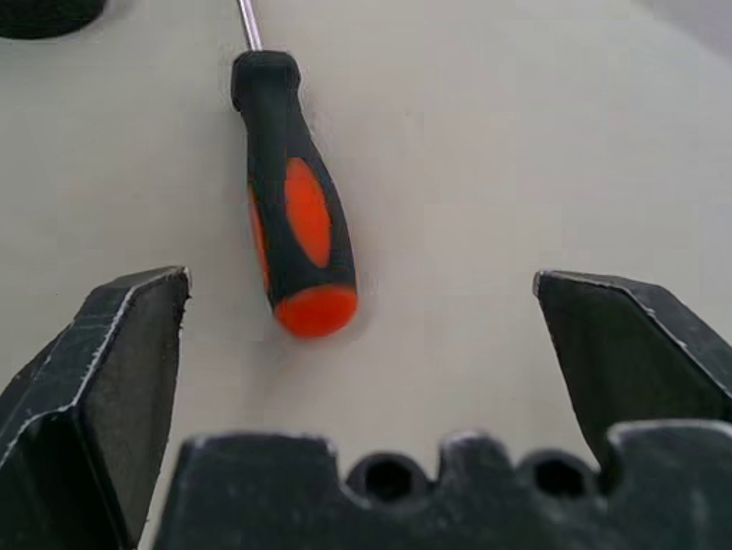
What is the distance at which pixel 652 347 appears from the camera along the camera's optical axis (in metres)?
0.072

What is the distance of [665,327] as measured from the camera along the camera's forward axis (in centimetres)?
7.1

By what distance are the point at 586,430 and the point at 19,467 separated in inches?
3.05

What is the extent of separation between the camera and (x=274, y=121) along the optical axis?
0.172 m

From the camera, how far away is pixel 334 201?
0.165m

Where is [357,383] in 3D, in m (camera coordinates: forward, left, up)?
(0.157, 0.002, -0.030)

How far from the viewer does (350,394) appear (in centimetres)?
15.5

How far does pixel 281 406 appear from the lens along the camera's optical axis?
14.7 centimetres

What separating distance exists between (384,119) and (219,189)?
0.069 metres

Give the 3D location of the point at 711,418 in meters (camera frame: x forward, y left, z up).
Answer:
(0.063, -0.037, -0.015)

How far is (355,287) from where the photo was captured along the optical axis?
159 mm

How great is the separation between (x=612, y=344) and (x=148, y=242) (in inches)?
4.84

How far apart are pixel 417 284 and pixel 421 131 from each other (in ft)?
0.214

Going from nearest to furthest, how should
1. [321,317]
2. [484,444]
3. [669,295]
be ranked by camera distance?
[484,444] < [669,295] < [321,317]

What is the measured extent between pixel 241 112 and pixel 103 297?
123mm

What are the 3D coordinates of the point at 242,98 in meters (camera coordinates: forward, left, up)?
(0.179, 0.039, 0.057)

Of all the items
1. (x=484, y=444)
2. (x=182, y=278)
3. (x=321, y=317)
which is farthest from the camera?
(x=321, y=317)

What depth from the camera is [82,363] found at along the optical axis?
61 millimetres

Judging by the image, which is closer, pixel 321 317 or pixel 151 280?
pixel 151 280

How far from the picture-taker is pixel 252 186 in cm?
16.4

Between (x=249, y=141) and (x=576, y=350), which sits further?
(x=249, y=141)

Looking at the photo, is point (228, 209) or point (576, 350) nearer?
point (576, 350)
